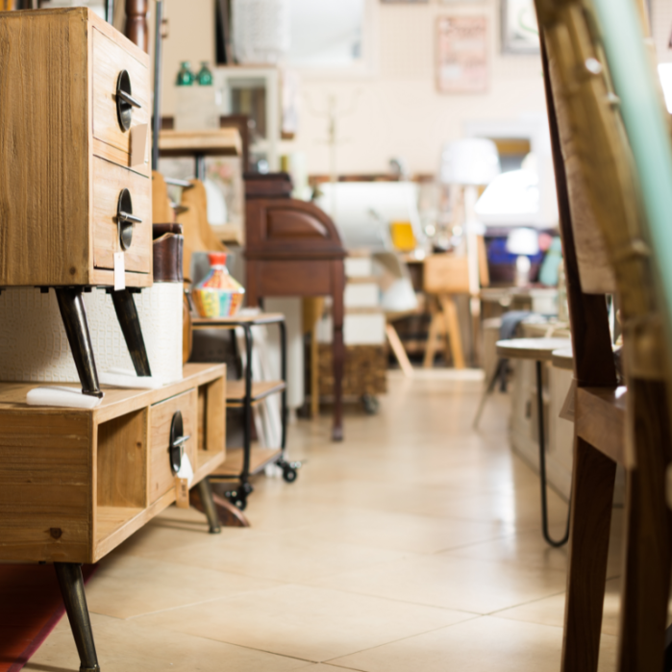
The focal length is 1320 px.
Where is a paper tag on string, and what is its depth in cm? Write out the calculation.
Position in the image: (184, 483)
Edge pixels: (181, 508), (186, 455)
Apparent size = sqrt((186 - 181)**2 + (508 - 455)**2) = 53 px
True size ~ 10.4 cm
Distance = focal length * true size / apparent size = 1320 * 10.4 / 53 = 259.0 cm
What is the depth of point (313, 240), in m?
4.47
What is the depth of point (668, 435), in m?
1.55
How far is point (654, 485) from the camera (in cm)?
154.1
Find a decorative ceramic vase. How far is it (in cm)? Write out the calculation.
Position in the image: (217, 289)
Edge pixels: (216, 316), (218, 252)
Apparent size = sqrt((218 - 216)**2 + (316 - 252)**2) = 64 px
True size ~ 16.4 cm
Distance = focal length * true size / apparent size = 1320 * 16.4 / 64 = 338.2 cm
